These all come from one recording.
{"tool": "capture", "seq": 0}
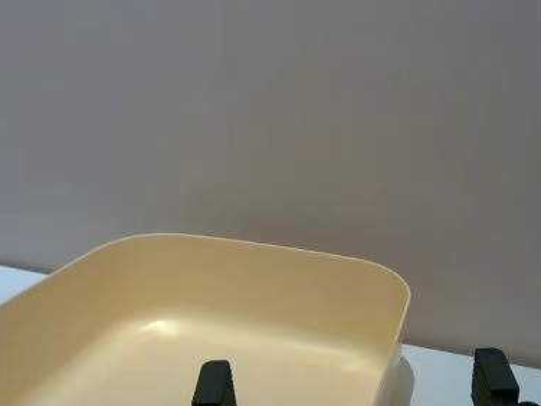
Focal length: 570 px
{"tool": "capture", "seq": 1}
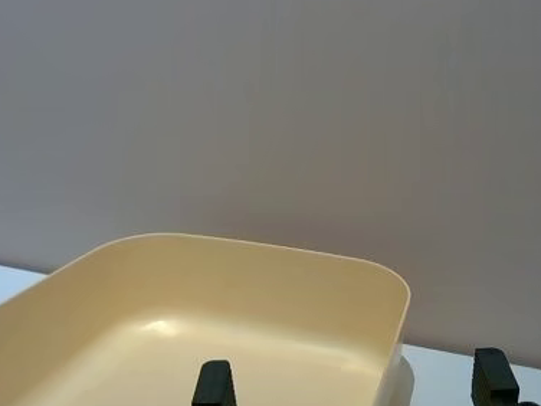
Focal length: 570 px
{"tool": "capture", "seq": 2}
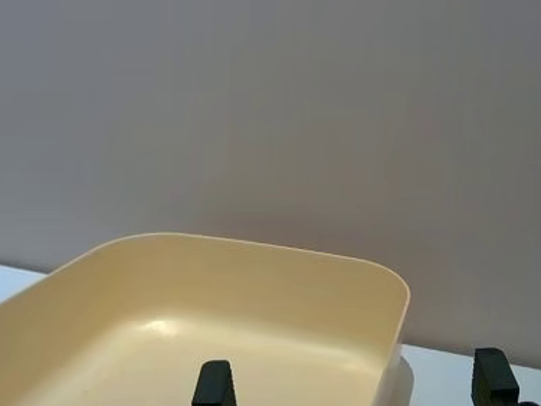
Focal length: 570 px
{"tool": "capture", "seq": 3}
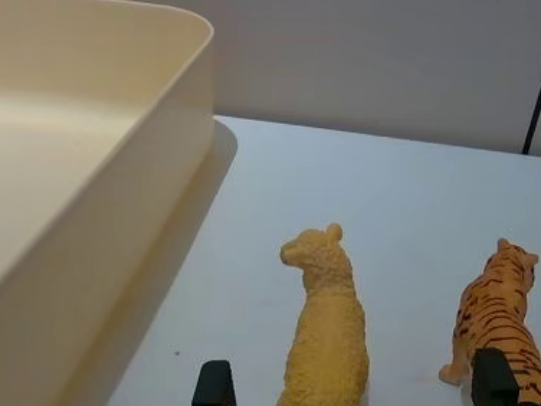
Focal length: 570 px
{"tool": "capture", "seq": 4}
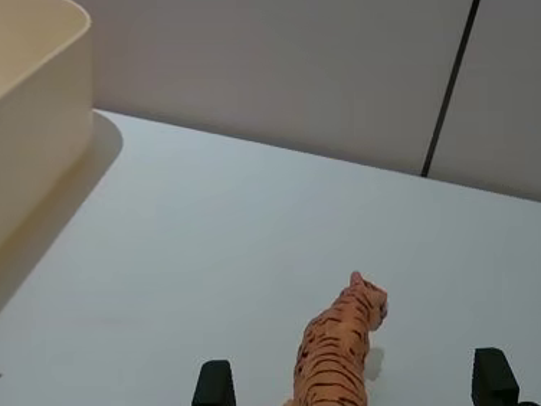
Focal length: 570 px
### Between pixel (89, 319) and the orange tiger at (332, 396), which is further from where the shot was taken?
pixel (89, 319)

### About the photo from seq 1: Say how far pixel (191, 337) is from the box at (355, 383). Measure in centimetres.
13.9 centimeters

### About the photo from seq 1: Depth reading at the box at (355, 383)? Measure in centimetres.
40.0 centimeters

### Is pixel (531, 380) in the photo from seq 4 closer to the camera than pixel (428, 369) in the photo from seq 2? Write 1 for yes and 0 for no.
1

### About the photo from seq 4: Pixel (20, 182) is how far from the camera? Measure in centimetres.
28.4 centimeters

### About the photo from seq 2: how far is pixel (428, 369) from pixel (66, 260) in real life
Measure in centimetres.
35.2 centimeters

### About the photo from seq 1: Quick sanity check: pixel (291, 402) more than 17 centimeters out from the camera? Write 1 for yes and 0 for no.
1

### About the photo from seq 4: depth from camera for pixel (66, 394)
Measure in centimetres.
23.0 centimeters

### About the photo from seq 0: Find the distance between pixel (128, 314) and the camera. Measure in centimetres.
47.0 centimeters

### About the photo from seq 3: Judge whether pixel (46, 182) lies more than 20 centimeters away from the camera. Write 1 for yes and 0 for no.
1

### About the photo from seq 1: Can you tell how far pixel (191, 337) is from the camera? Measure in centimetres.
45.9 centimeters

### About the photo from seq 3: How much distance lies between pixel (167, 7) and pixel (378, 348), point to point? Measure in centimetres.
24.4 centimeters

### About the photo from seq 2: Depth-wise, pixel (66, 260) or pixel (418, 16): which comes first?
pixel (418, 16)

